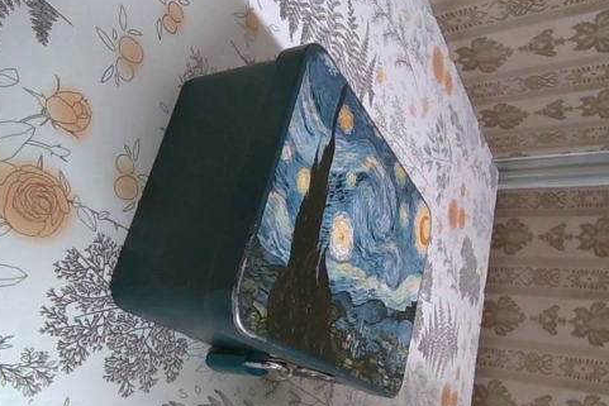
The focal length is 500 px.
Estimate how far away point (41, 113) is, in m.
0.186
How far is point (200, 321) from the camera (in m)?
0.189
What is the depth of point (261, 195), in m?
0.184
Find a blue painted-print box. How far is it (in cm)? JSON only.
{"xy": [279, 237], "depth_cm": 19.2}
